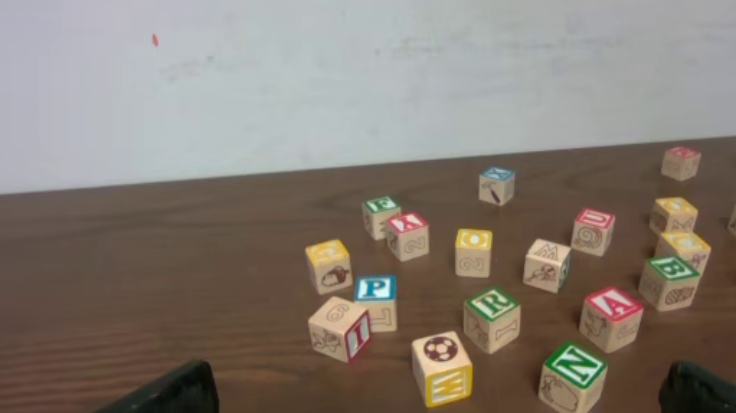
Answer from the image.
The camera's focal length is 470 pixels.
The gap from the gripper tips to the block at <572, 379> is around 20.2 cm.
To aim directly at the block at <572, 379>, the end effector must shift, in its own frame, down.
